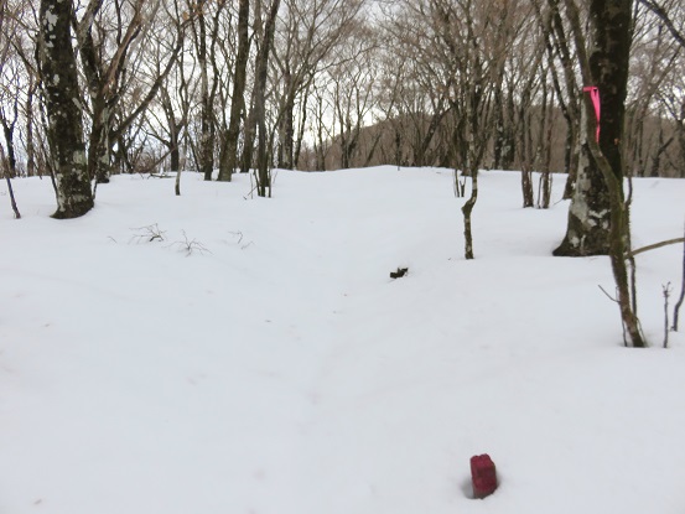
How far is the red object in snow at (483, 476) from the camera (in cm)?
145.3
